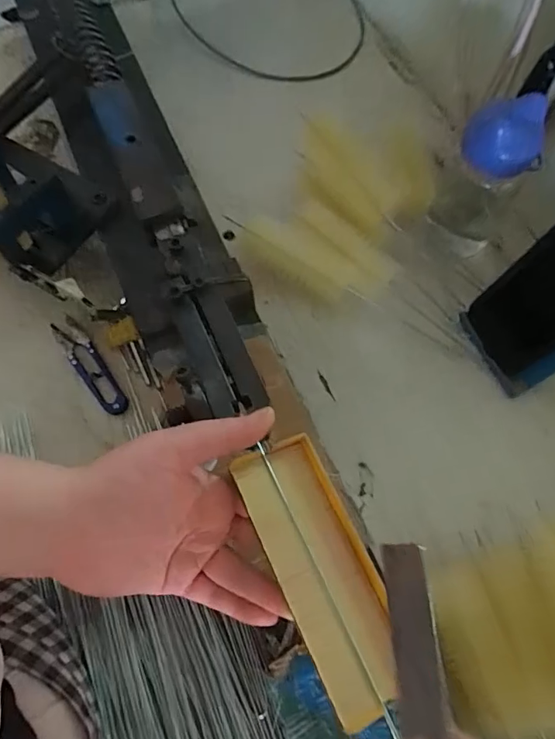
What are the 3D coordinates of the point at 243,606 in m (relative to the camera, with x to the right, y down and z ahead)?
(-0.018, 0.129, 0.235)

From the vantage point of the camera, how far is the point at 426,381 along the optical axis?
1.420 ft

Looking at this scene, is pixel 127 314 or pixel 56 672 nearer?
pixel 56 672

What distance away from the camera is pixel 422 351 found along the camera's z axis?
441 millimetres

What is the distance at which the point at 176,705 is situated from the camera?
314 mm

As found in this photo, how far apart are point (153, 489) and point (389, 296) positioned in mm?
320

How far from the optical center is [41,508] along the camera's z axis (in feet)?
0.692

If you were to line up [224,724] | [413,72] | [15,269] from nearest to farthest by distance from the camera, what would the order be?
[224,724] < [15,269] < [413,72]

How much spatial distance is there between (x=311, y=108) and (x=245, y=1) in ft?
0.719

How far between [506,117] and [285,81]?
35.3cm

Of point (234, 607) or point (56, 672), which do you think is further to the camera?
point (56, 672)

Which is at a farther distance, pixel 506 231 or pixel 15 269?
pixel 506 231

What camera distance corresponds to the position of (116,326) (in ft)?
1.472

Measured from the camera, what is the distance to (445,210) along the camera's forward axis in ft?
1.568

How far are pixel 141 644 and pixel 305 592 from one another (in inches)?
7.43

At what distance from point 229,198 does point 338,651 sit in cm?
47.6

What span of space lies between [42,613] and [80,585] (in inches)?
4.81

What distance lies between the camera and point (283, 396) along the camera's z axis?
37.2cm

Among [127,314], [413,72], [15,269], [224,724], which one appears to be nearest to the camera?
[224,724]

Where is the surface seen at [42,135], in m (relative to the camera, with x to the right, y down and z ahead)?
(-0.272, -0.267, 0.573)

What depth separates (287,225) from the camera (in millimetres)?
459

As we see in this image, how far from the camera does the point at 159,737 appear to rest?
11.90 inches

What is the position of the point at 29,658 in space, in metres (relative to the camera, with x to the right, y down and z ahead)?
(-0.156, 0.183, 0.277)
